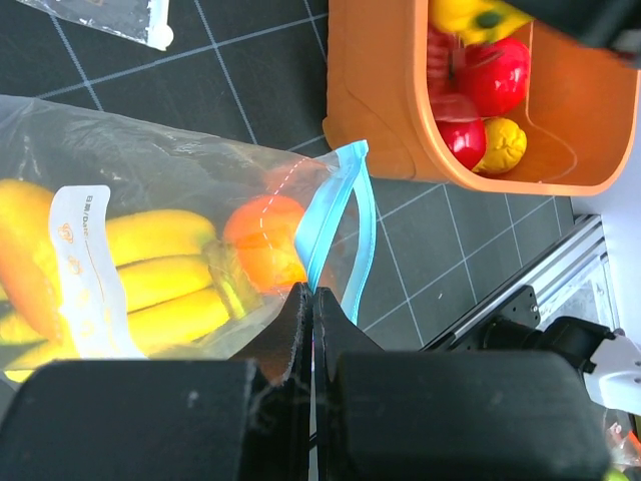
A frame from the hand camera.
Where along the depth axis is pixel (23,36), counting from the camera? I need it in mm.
Approximately 279 mm.
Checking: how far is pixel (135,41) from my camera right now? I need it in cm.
Approximately 31.1 cm.
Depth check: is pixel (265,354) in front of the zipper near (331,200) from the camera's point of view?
Yes.
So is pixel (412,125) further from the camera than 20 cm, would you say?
Yes.
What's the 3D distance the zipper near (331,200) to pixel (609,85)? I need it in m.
Approximately 0.390 m.
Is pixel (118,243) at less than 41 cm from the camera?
Yes.
